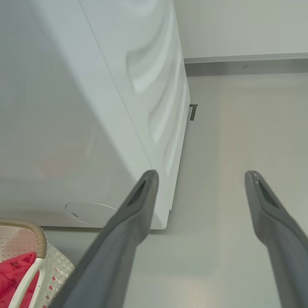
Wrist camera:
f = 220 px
Is distance camera to point [265, 206] smaller than 10 cm?
(a) No
(b) Yes
(b) Yes

At what distance from the camera does point [189, 118] appear?
(a) 65.4 cm
(b) 32.5 cm
(c) 131.4 cm
(d) 264.3 cm
(a) 65.4 cm

Give the depth of point [46, 57] relative to the camera.
(a) 2.5 cm
(b) 4.8 cm
(c) 9.3 cm
(d) 18.0 cm
(d) 18.0 cm

